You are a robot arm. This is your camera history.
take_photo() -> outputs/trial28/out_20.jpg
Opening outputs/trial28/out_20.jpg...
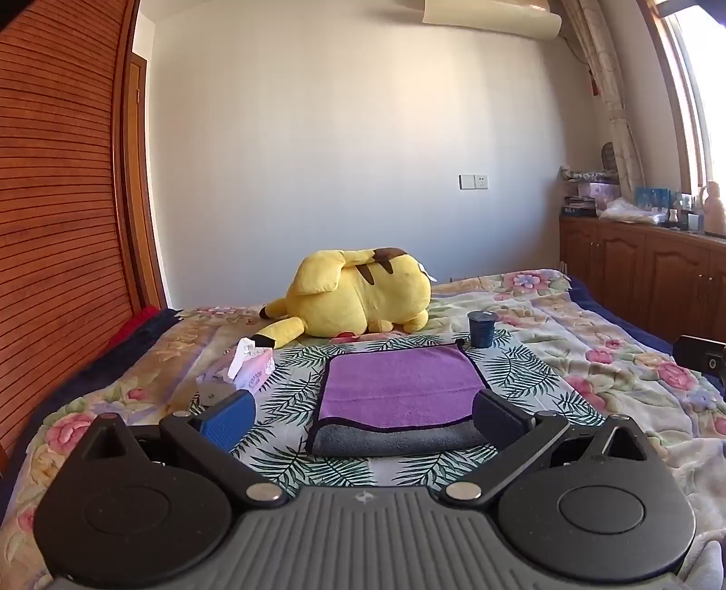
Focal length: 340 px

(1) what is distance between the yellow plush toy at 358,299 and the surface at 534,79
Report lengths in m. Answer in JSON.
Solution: {"result_m": 1.903}
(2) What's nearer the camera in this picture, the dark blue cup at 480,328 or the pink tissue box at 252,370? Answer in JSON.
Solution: {"result": "pink tissue box"}
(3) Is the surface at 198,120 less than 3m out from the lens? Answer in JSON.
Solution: {"result": true}
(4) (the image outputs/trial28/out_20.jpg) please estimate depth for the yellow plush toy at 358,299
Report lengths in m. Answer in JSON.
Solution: {"result_m": 0.860}
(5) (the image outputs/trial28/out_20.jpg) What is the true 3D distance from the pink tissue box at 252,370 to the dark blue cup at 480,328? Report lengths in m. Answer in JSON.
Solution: {"result_m": 0.459}
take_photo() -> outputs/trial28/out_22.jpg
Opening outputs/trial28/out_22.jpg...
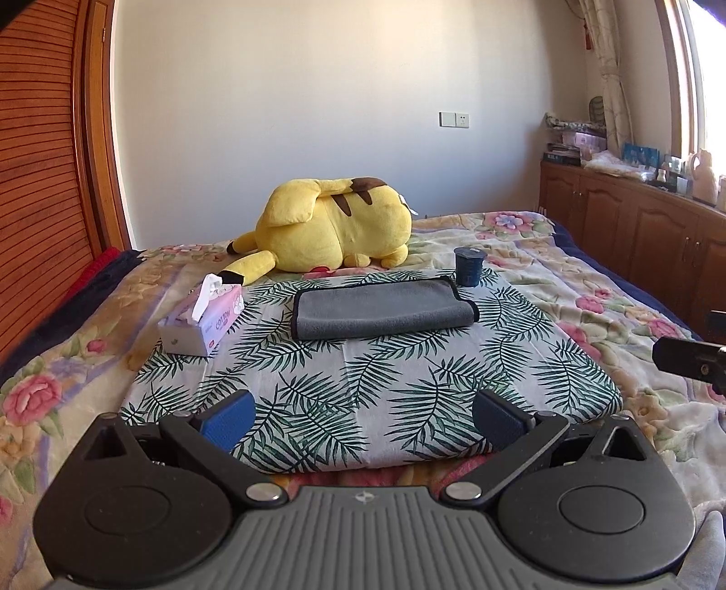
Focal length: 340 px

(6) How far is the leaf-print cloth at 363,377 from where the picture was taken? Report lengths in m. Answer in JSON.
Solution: {"result_m": 0.421}
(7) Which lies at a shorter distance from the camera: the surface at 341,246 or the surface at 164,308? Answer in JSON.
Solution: {"result": "surface at 164,308"}
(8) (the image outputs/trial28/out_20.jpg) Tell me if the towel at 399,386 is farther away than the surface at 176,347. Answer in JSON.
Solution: {"result": false}
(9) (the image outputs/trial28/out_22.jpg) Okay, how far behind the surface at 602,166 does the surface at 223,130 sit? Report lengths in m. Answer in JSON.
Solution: {"result_m": 0.246}
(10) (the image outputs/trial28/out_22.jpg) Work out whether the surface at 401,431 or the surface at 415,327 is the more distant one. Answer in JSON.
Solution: {"result": "surface at 415,327"}
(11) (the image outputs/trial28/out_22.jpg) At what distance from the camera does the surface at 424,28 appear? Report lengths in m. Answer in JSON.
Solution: {"result_m": 1.300}
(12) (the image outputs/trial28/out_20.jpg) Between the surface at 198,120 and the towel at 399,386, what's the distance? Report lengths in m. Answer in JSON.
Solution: {"result_m": 1.914}
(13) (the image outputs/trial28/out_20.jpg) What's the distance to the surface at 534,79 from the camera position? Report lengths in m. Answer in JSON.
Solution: {"result_m": 1.530}
